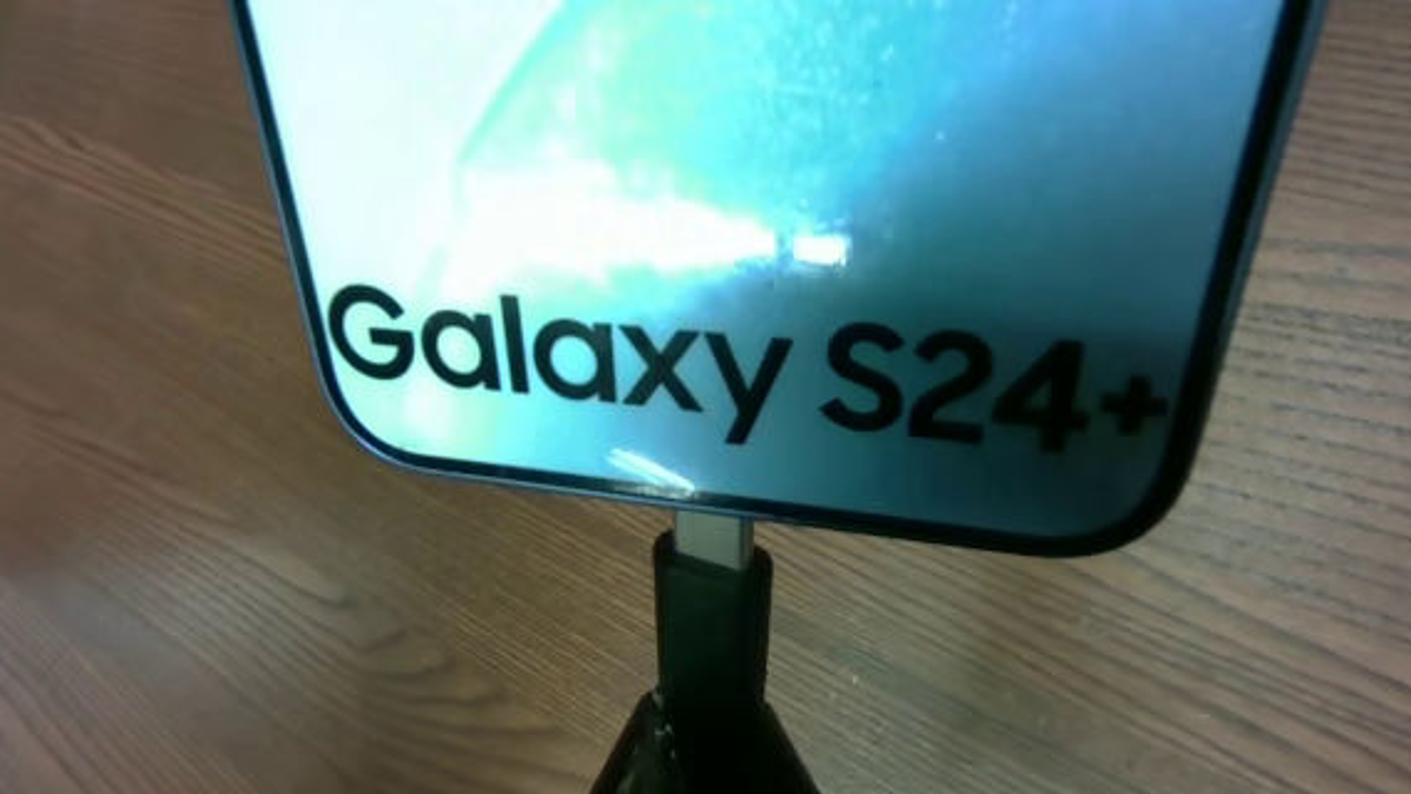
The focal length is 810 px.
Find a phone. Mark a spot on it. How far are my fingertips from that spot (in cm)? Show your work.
Where the fingertips would meet: pixel (725, 739), depth ~ 9.5 cm
Phone: pixel (765, 259), depth ~ 6.0 cm
Forward = object depth - fingertip depth = 6.0 - 9.5 = -3.5 cm
Right of the fingertips ~ 0.3 cm
Down from the fingertips ~ -4.9 cm
Total distance = sqrt(forward**2 + right**2 + down**2) = sqrt((-3.5)**2 + 0.3**2 + (-4.9)**2) = 6.0 cm
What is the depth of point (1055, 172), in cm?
5.4
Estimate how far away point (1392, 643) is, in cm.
23.4
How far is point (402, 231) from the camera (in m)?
0.066
